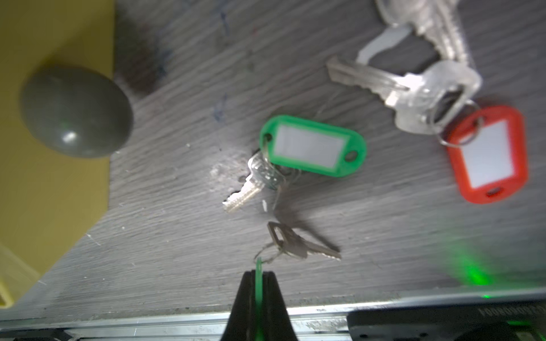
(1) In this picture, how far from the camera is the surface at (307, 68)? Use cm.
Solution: 7.4cm
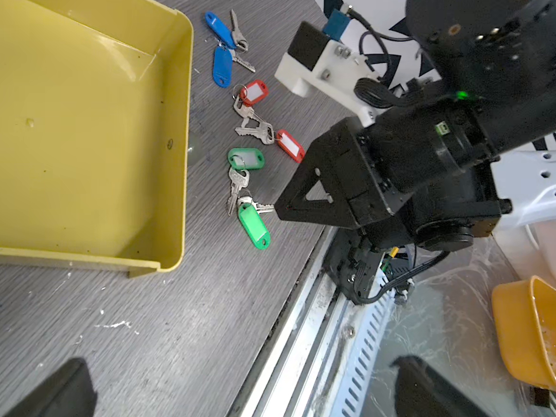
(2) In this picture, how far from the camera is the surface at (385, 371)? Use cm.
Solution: 40.5cm
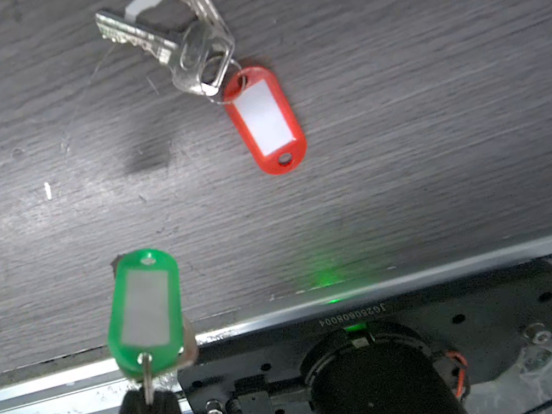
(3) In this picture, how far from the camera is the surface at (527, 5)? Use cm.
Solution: 16.8cm
